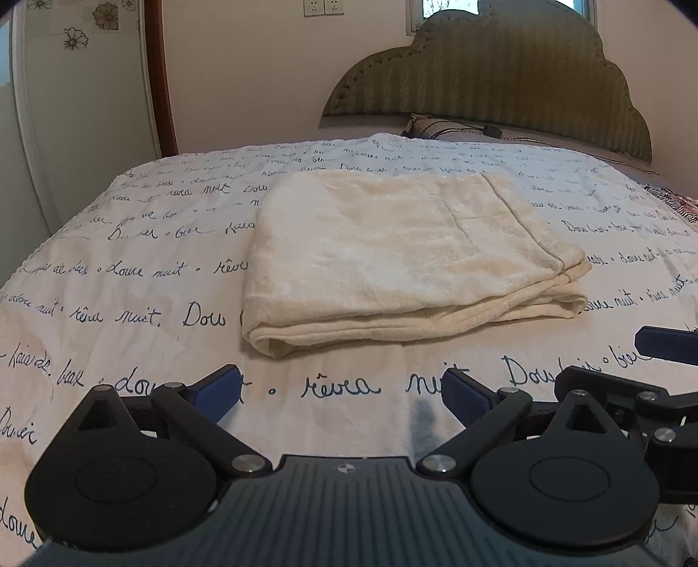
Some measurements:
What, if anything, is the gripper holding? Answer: Nothing
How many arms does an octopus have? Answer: An octopus has eight arms.
Where along the depth axis is the bed at [131, 279], counting from the camera? Answer: 26.1 centimeters.
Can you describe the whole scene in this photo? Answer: A folded cream-coloured cloth lies on a bed covered with a white sheet printed with dark cursive writing. Behind it are a scalloped, olive-brown headboard, a pale wall and part of a window, with a pale panel decorated with flowers at the left. Black gripper parts fill the bottom of the view.
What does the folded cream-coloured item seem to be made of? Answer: Soft fabric
